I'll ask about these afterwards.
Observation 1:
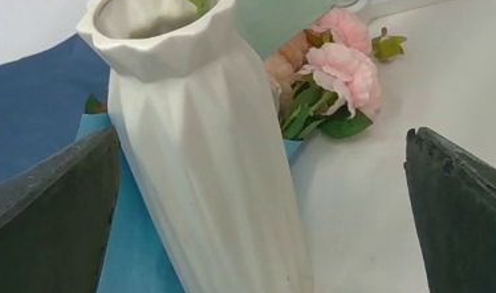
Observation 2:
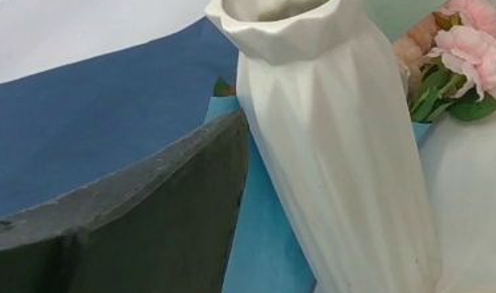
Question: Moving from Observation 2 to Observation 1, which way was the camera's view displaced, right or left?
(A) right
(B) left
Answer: (A) right

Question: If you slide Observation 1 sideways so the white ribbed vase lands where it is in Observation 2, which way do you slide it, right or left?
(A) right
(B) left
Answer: (A) right

